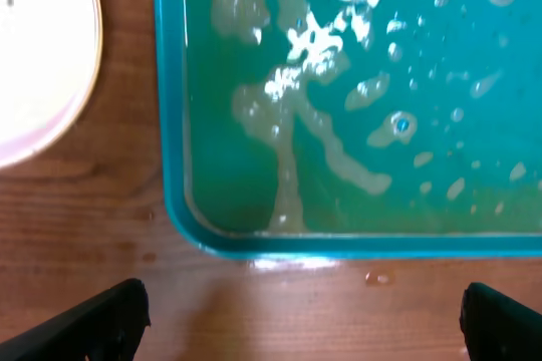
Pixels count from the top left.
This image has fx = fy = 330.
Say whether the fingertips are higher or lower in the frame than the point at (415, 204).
Lower
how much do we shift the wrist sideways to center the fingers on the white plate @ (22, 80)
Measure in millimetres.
Left by 161 millimetres
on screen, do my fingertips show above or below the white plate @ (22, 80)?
Below
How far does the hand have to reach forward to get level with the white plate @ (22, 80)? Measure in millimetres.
120 millimetres
